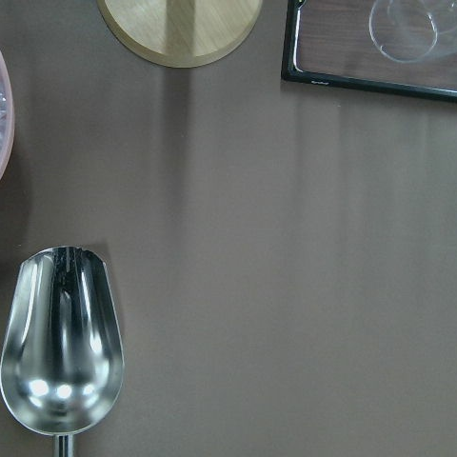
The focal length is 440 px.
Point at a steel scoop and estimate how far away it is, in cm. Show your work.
Pixel: (61, 375)
Edge pixels: (49, 434), (83, 249)
Size in pixels = sqrt((83 - 49)^2 + (434 - 249)^2) = 188 px
True size: about 14.7 cm
Depth = focal length * true size / size in pixels = 440 * 14.7 / 188 = 34.4 cm
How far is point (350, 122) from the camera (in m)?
0.406
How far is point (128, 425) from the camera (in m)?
0.393
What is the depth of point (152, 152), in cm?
39.0
